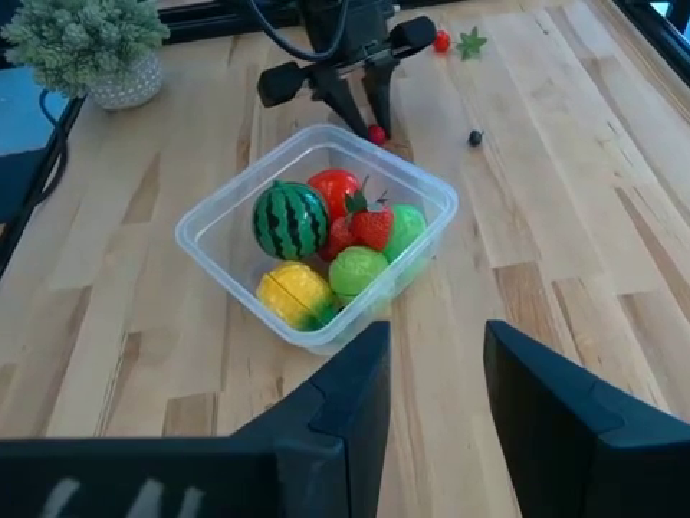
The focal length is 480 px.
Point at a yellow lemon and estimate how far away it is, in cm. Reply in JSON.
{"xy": [295, 294], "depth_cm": 35.9}
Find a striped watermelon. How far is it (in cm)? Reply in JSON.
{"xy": [291, 220], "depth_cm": 36.9}
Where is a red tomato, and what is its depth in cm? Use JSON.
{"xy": [338, 190], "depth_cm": 39.6}
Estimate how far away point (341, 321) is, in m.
0.315
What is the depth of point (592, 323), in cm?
36.9
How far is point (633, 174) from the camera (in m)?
0.462
